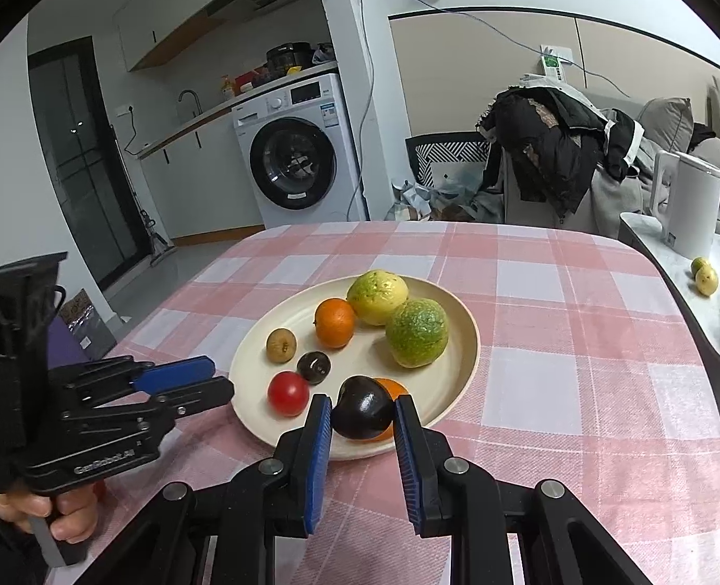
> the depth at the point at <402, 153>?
About 1.572 m.
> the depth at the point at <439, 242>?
About 0.416 m.
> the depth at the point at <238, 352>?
About 0.257 m.
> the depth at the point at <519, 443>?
About 0.167 m.
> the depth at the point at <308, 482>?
About 0.069 m.
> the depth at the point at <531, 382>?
About 0.203 m.
